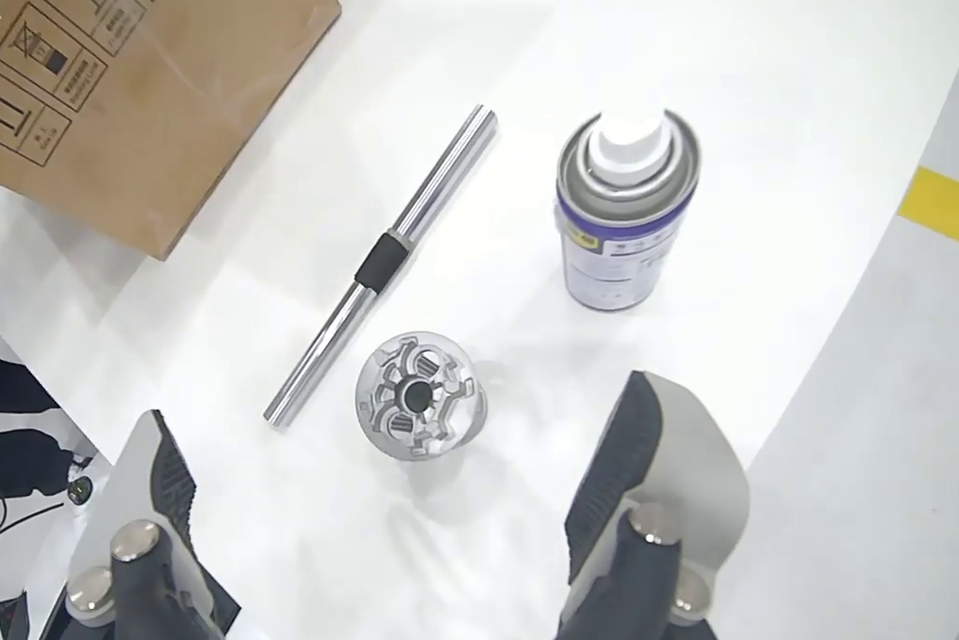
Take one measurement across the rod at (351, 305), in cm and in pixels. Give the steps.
Real size ~ 23.0 cm
Edge pixels: (269, 423), (489, 111)
Size in pixels = sqrt((489 - 269)**2 + (423 - 111)**2) = 382 px
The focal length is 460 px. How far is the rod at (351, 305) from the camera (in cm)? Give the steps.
Depth = focal length * real size / size in pixels = 460 * 23.0 / 382 = 27.7 cm
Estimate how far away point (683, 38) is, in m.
0.241
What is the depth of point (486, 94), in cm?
28.1
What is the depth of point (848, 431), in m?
0.665
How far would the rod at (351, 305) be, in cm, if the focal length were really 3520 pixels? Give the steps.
Depth = focal length * real size / size in pixels = 3520 * 23.0 / 382 = 211.9 cm
